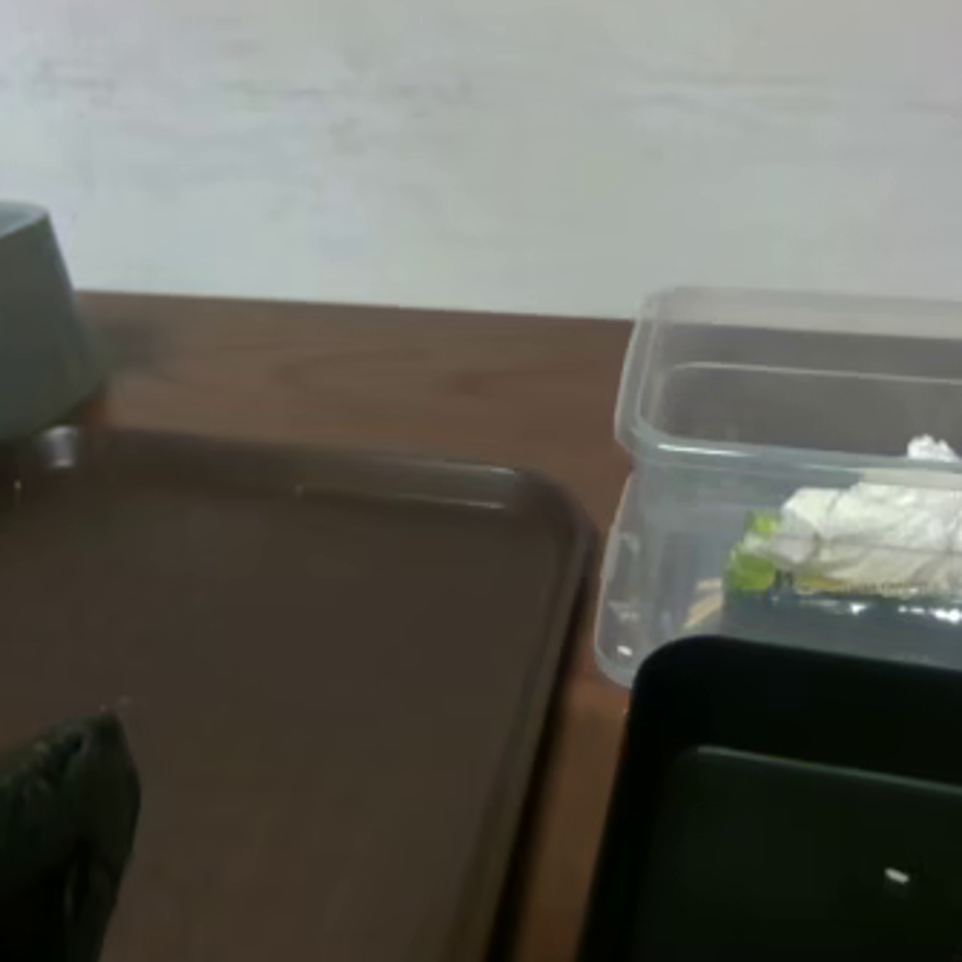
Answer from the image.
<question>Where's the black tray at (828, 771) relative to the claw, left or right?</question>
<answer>right</answer>
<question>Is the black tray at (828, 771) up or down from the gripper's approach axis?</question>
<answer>down</answer>
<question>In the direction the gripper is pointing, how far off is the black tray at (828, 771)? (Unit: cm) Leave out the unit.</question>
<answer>15.9</answer>
